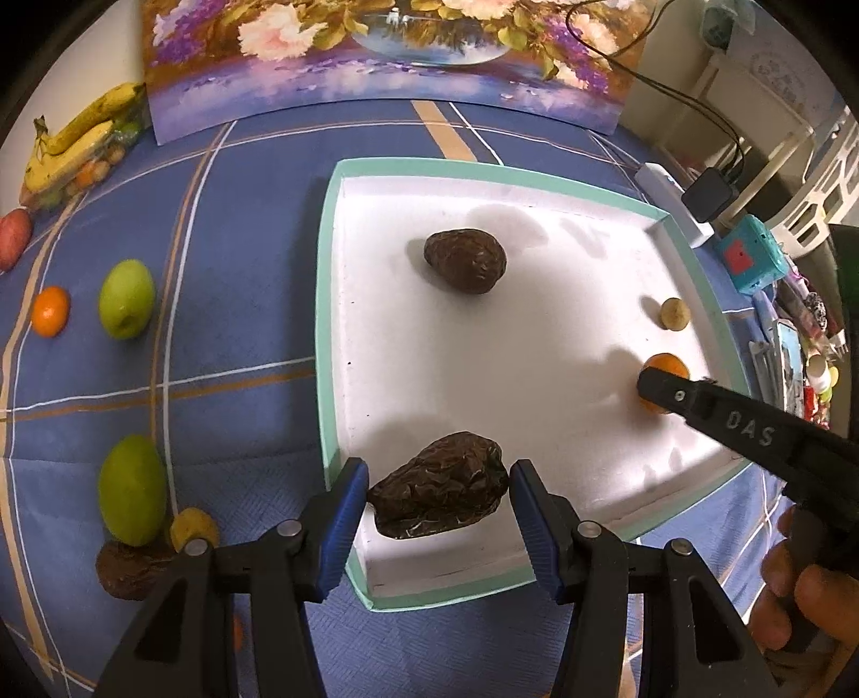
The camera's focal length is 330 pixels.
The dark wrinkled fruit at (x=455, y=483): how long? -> 4.7 cm.
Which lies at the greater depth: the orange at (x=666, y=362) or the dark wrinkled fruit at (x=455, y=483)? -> The orange.
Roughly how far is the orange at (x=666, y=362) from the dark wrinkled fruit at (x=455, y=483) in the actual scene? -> 14.9 cm.
